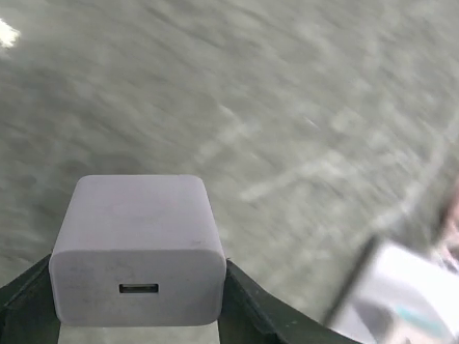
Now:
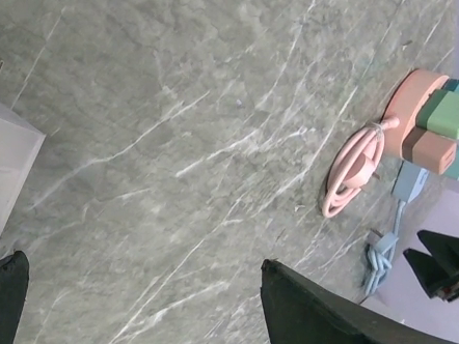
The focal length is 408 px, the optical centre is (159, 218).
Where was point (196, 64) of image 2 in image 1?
[255, 84]
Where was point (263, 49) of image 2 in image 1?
[333, 67]
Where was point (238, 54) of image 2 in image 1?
[303, 73]
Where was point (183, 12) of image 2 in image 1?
[235, 34]
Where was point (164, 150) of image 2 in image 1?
[227, 171]
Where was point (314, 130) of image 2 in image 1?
[413, 154]
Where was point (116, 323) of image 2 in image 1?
out of view
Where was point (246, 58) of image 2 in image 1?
[314, 77]
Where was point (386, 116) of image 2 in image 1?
out of view
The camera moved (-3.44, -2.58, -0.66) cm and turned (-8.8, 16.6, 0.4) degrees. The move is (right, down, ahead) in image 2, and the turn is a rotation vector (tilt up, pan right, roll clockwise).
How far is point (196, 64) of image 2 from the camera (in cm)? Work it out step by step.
Match in image 1: (255, 84)
Lens distortion: small
Corrected for the turn = (255, 84) rotated by (8.8, -16.6, -0.4) degrees = (136, 14)
Parallax in x = 136 - 196 = -60 px
Pixels from centre = 136 - 159 = -23 px
Depth = (focal length · move right - pixels from centre · move ahead) / parallax = (408 · (-3.44) - (-23) · (-0.66)) / (-60) = (-1403.52 - 15.18) / (-60) = -1418.7 / (-60) = 23.6 cm
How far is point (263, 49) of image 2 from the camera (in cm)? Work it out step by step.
Match in image 1: (333, 67)
Lens distortion: small
Corrected for the turn = (333, 67) rotated by (8.8, -16.6, -0.4) degrees = (211, 5)
Parallax in x = 211 - 263 = -52 px
Pixels from centre = 211 - 159 = 52 px
Depth = (focal length · move right - pixels from centre · move ahead) / parallax = (408 · (-3.44) - 52 · (-0.66)) / (-52) = (-1403.52 - (-34.32)) / (-52) = -1369.2 / (-52) = 26.3 cm
